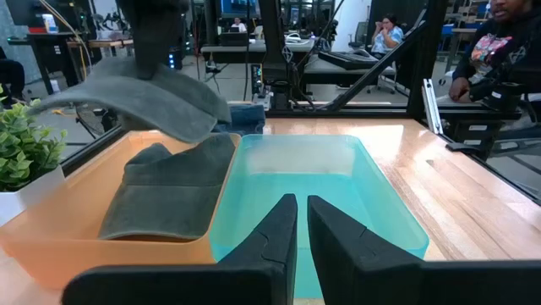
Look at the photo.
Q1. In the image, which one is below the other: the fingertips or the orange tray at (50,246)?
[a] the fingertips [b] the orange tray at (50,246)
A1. b

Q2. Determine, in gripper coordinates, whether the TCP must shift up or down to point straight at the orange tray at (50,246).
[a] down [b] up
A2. a

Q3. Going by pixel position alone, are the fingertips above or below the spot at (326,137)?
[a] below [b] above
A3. a

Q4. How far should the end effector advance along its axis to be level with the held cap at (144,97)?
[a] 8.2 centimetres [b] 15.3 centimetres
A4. b

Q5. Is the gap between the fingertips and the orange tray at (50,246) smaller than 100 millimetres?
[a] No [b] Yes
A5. a

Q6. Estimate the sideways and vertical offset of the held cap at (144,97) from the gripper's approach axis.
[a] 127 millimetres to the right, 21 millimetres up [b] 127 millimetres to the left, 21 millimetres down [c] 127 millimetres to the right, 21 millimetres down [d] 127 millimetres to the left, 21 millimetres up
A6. d

